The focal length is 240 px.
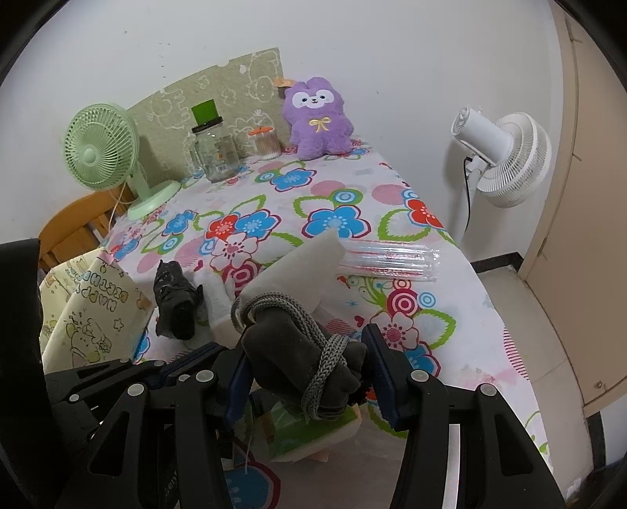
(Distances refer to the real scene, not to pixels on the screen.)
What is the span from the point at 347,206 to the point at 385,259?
0.129 metres

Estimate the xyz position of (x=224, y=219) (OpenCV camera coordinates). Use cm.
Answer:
(-13.6, -7.5, 35.4)

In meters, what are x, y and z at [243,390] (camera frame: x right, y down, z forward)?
(-0.026, 0.047, 0.081)

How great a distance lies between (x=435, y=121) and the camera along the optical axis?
0.537 meters

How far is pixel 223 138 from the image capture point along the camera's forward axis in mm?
440

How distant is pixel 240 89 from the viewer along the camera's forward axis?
461mm

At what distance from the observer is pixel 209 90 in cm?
44.9

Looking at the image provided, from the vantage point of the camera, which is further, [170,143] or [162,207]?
[170,143]

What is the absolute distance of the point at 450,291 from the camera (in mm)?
189

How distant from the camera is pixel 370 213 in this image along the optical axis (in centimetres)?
29.2

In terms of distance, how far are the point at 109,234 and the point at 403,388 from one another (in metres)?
0.707

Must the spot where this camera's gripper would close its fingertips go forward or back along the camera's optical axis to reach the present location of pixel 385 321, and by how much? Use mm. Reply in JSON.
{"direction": "forward", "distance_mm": 54}

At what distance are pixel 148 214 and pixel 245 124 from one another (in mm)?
333

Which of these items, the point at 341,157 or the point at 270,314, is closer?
the point at 270,314

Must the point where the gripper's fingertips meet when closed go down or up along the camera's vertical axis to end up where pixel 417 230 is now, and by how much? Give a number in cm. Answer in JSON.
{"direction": "up", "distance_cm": 8.0}

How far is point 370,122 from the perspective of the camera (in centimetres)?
54.7

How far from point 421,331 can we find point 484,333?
5.7cm

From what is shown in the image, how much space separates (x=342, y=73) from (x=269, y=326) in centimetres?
62.9

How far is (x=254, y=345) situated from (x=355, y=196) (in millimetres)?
285

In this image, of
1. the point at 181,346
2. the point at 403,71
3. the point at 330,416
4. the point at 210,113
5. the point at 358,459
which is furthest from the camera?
the point at 403,71

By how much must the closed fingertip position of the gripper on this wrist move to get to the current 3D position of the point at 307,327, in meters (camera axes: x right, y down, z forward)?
(-0.003, -0.013, -0.037)

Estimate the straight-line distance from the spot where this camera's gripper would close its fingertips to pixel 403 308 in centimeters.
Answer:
9.5

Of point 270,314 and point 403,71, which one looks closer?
point 270,314

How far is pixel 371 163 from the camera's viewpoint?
0.410 meters

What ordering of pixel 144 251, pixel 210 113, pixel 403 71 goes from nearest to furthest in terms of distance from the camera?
pixel 144 251 → pixel 210 113 → pixel 403 71

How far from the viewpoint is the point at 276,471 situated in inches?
4.51

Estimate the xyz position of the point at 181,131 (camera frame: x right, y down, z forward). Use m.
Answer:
(-0.356, -0.373, 0.512)
